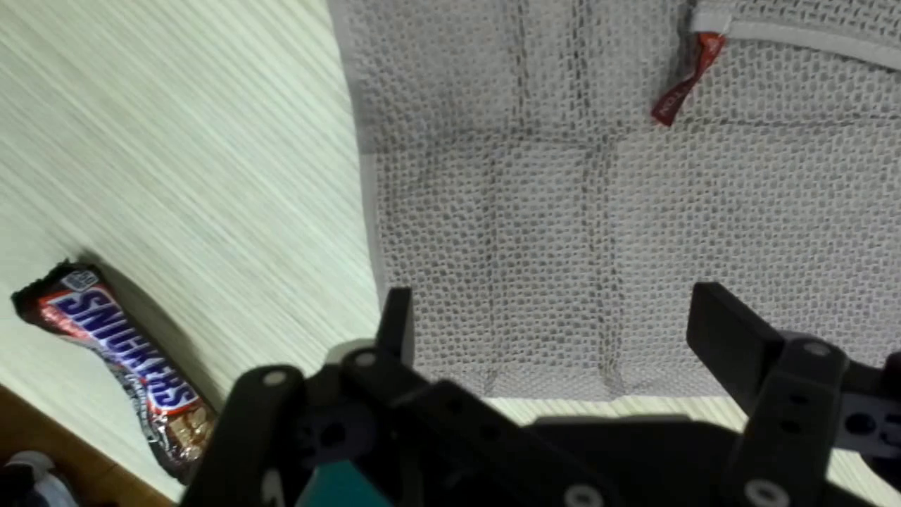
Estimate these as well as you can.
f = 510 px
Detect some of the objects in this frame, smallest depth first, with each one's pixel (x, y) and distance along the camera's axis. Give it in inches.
Snickers candy bar: [74, 302], 9.2 in
gray mesh bag: [552, 183], 9.3 in

